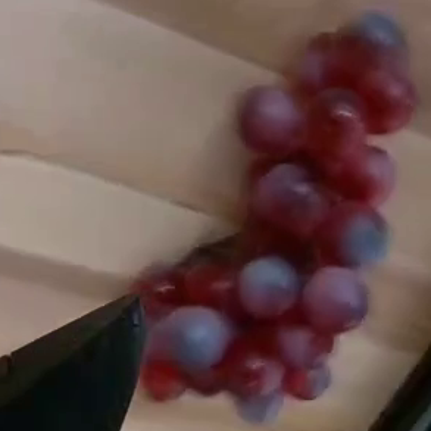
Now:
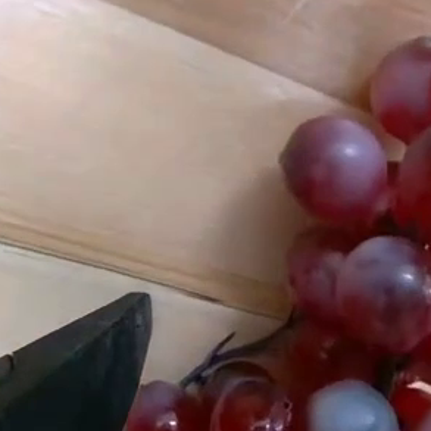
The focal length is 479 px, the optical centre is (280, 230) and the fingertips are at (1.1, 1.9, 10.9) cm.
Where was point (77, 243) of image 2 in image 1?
[108, 167]
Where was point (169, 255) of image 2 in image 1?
[168, 178]
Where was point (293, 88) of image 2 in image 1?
[247, 65]
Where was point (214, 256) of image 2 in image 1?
[198, 178]
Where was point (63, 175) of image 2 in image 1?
[99, 124]
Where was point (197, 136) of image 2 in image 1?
[185, 98]
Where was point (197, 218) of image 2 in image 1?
[187, 153]
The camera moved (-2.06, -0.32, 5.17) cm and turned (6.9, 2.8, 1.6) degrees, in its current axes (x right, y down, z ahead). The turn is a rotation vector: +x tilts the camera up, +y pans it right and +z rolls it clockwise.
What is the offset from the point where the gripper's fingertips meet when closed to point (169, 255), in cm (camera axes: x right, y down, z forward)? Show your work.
Same point in image 1: (168, 178)
Lens distortion: small
Corrected for the turn = (168, 178) rotated by (-6.9, -2.8, -1.6) degrees = (143, 239)
Parallax in x = 143 - 169 = -26 px
Pixels from centre = 143 - 280 = -137 px
Depth = (focal length * move right - pixels from centre * move ahead) / parallax = (479 * (-2.06) - (-137) * 5.17) / (-26) = (-986.74 - (-708.29)) / (-26) = -278.45 / (-26) = 10.7 cm
Right of the camera = (x - centre x) * depth / focal length = (169 - 280) * 10.7 / 479 = -2.5 cm
Down from the camera = (y - centre y) * depth / focal length = (255 - 230) * 10.7 / 479 = 0.6 cm
Offset = (right, down, depth) - fingertips = (-2.5, 0.6, 10.7) - (1.1, 1.9, 10.9) = (-3.6, -1.3, -0.2) cm
Would closing now pinch that exact spot? maybe
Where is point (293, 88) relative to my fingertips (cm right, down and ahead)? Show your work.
Same point in image 1: (247, 65)
Lens distortion: small
Corrected for the turn = (247, 65) rotated by (-6.9, -2.8, -1.6) degrees = (221, 128)
Parallax in x = 221 - 293 = -72 px
Pixels from centre = 221 - 280 = -59 px
Depth = (focal length * move right - pixels from centre * move ahead) / parallax = (479 * (-2.06) - (-59) * 5.17) / (-72) = (-986.74 - (-305.03)) / (-72) = -681.71 / (-72) = 9.5 cm
Right of the camera = (x - centre x) * depth / focal length = (293 - 280) * 9.5 / 479 = 0.3 cm
Down from the camera = (y - centre y) * depth / focal length = (88 - 230) * 9.5 / 479 = -2.8 cm
Offset = (right, down, depth) - fingertips = (0.3, -2.8, 9.5) - (1.1, 1.9, 10.9) = (-0.8, -4.7, -1.4) cm
Would closing now pinch that exact spot? no
